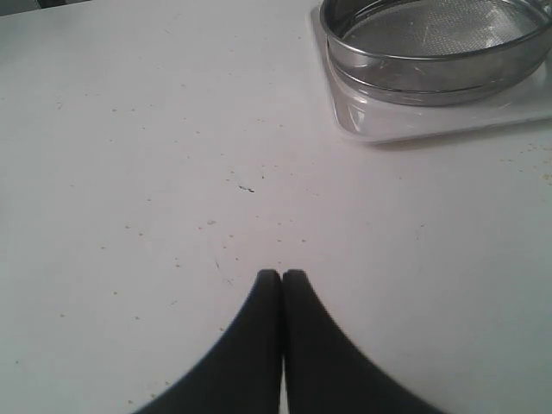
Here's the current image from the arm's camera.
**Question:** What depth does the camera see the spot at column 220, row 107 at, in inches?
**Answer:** 16.1

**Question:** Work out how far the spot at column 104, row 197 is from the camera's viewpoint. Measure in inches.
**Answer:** 13.4

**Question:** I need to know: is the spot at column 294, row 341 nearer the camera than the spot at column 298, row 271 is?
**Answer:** yep

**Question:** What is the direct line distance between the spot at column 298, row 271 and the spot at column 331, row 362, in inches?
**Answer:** 7.5

